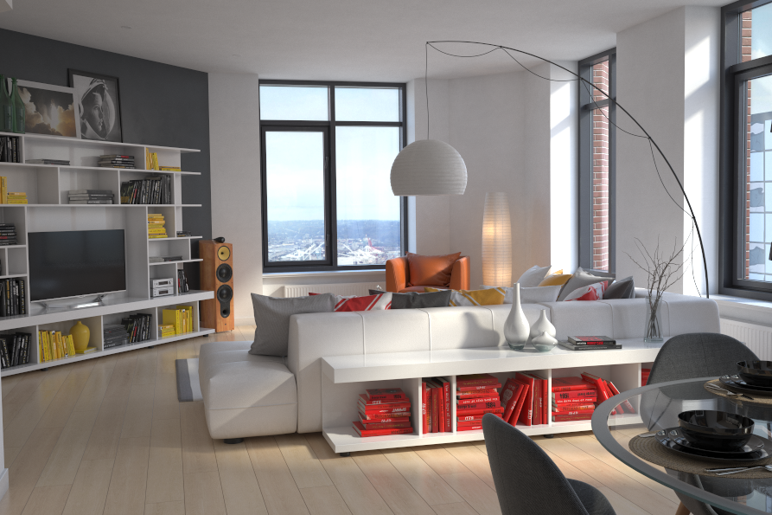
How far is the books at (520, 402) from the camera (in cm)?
454.7
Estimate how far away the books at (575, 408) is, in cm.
465.9
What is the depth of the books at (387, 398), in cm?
443.2
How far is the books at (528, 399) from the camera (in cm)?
456.1
